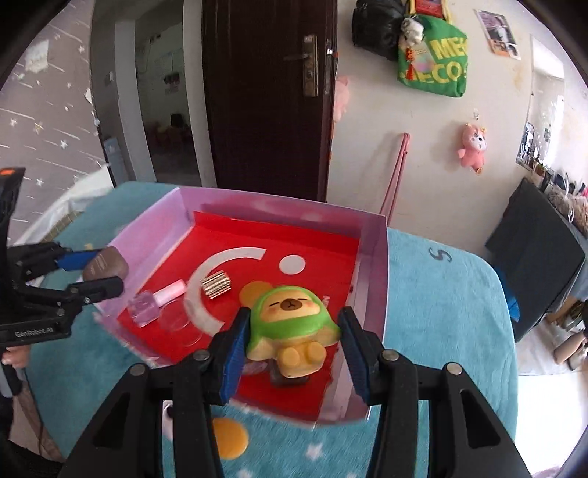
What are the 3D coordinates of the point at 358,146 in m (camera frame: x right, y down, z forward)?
(0.332, -0.565, 1.048)

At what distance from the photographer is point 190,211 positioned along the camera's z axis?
34.1cm

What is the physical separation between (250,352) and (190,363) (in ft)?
0.107

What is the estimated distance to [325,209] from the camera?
268 millimetres

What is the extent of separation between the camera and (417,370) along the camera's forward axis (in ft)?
0.223

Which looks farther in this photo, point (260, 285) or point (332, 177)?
point (332, 177)

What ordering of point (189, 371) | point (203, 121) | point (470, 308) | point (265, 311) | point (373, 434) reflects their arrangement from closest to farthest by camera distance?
point (189, 371) → point (265, 311) → point (373, 434) → point (470, 308) → point (203, 121)

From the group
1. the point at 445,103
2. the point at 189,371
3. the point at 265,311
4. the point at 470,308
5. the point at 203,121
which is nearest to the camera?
the point at 189,371

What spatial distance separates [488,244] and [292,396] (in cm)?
153.2

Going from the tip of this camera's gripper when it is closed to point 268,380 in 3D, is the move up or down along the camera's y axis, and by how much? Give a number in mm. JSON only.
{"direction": "down", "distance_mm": 76}

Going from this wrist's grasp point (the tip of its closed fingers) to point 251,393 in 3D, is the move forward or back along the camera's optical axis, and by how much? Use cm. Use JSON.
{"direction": "forward", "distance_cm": 4.0}

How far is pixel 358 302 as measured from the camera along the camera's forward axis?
23.8cm

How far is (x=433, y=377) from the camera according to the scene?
63 millimetres

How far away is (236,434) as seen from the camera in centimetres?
13.0

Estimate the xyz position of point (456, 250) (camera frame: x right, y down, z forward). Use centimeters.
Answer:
(27.3, -0.8, 30.8)

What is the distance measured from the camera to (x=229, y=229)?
31.9 cm

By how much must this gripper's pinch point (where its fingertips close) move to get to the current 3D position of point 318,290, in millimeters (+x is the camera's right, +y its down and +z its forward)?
(25, 3, 123)

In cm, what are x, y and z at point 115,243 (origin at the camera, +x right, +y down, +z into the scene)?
(-22.9, -1.4, 22.2)

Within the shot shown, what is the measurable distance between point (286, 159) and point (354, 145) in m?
0.384

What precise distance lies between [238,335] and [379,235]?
0.721ft

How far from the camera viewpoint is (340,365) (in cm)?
19.0

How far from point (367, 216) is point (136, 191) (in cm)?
56.6

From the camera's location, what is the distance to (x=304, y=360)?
8.8cm

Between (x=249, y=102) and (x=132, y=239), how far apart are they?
3.061ft

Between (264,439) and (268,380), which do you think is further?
(268,380)

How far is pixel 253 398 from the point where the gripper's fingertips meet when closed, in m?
0.103

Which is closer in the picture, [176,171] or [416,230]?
[416,230]
